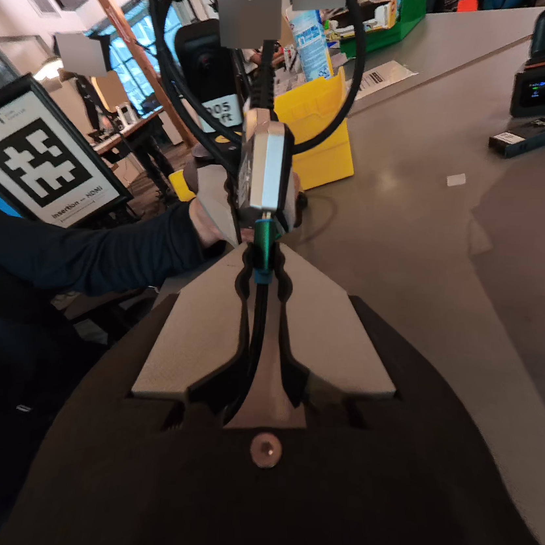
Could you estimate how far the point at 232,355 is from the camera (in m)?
0.072

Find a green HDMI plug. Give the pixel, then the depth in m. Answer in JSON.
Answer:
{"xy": [263, 243], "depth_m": 0.133}

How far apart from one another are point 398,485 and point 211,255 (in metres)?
0.358

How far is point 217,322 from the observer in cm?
8.3

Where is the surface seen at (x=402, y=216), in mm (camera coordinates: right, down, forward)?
(140, -61, 289)

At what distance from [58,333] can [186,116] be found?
43.5cm

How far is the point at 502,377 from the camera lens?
0.161m

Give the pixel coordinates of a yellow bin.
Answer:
(316, 128)

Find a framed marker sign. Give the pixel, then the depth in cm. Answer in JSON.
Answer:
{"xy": [35, 158], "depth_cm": 60.1}

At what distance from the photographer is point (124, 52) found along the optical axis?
15.013ft

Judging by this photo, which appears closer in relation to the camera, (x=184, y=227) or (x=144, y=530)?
(x=144, y=530)

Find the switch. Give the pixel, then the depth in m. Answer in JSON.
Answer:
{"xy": [265, 172], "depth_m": 0.120}

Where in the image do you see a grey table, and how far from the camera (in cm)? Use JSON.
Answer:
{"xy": [426, 226], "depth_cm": 26.5}

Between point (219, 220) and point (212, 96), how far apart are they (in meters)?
0.134

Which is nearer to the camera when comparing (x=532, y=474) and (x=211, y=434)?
(x=211, y=434)

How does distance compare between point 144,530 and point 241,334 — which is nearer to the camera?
point 144,530

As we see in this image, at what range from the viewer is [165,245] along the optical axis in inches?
14.28

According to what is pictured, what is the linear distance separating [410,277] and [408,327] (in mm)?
50

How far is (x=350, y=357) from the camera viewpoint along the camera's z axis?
74 millimetres

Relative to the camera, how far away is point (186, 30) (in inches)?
7.54

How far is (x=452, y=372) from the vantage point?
0.565 ft

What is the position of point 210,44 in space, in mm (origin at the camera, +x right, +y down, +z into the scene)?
(-48, -173, 196)
